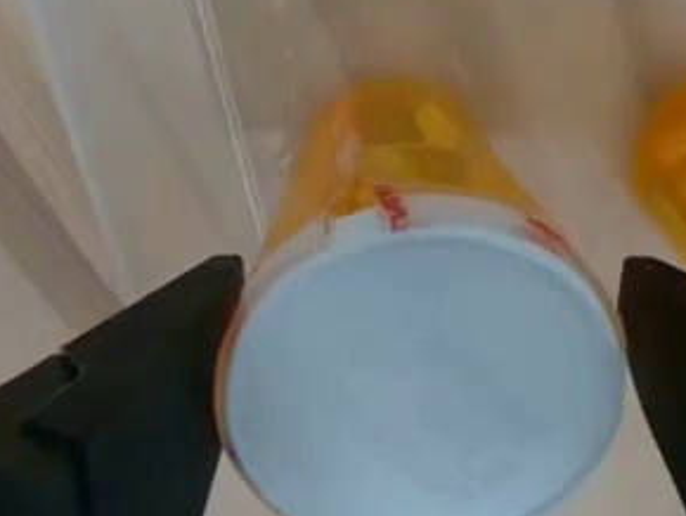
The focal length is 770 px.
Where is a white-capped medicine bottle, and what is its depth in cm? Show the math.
Location: (415, 363)
Edge pixels: (236, 465), (547, 221)
Apparent size = √((547 − 236)² + (465 − 221)²) = 395 px
Real size ≈ 4.5 cm
Depth = focal length × real size ÷ apparent size = 770 × 4.5 ÷ 395 = 8.8 cm
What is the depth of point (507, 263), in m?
0.082
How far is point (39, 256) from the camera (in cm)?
15.7
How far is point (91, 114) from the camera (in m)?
0.147
